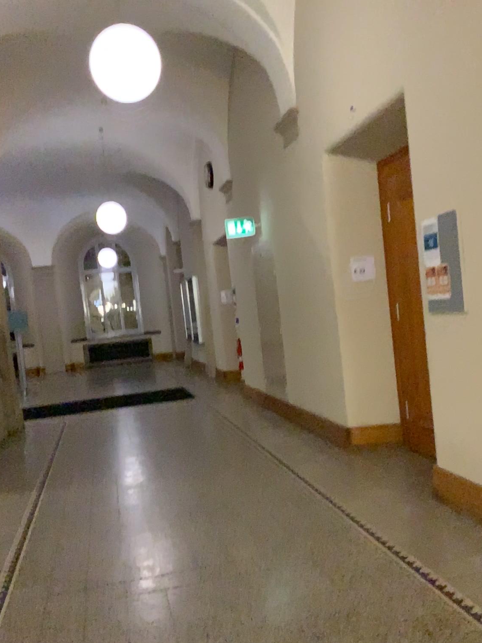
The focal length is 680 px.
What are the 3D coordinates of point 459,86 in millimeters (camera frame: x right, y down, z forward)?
(1203, -1295, 3761)

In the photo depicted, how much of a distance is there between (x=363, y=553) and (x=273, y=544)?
1.80 feet

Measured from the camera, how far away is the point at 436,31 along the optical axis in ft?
12.9

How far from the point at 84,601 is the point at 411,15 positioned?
381 centimetres

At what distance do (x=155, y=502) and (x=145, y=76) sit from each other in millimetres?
3053

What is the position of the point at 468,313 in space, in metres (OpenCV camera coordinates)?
(1.32, -0.05, 3.93)

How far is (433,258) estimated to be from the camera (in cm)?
417

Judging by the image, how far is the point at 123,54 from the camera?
15.8 feet

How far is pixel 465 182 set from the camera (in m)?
3.80

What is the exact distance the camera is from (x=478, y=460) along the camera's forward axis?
398 cm

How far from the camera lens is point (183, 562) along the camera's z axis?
3730mm

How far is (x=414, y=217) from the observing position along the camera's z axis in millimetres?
4384

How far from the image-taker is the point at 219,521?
4.34m

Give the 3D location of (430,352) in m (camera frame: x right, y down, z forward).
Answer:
(1.25, 0.20, 4.47)

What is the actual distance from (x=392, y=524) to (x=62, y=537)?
6.78ft

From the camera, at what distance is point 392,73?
14.5 ft

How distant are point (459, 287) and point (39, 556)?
2.96 meters
